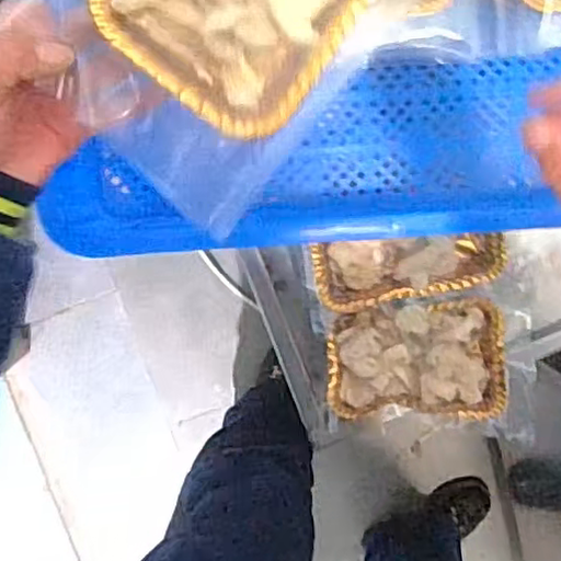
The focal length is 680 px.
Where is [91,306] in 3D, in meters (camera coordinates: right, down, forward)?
(-0.319, 0.038, 1.215)

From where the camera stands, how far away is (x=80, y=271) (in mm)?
1197

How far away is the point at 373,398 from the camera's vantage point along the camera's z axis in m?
0.705

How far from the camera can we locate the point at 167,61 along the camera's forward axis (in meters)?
0.347

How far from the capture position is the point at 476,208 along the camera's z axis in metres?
0.581

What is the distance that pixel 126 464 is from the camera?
125.4 centimetres

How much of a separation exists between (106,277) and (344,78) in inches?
29.20

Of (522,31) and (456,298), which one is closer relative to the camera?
(522,31)

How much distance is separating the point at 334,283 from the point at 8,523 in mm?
851

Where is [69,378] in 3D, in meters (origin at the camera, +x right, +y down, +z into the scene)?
(-0.357, 0.160, 1.244)

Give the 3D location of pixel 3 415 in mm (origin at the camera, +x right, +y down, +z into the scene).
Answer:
(-460, 218, 1239)

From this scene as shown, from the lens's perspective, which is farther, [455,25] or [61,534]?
[61,534]

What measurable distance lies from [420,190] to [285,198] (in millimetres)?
118

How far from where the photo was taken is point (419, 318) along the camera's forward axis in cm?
69.7

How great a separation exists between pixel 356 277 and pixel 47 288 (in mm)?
721

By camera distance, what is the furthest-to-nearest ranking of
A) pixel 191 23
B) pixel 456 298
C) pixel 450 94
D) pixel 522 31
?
pixel 456 298, pixel 450 94, pixel 522 31, pixel 191 23

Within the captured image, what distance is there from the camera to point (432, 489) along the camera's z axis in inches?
49.85

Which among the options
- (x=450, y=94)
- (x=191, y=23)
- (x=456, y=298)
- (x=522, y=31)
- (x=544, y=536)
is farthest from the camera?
(x=544, y=536)

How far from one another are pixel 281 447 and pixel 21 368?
1.943 ft

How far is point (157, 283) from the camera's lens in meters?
1.193

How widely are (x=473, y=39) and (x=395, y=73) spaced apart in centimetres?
7.4

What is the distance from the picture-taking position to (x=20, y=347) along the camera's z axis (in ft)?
4.032

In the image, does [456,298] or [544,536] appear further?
[544,536]
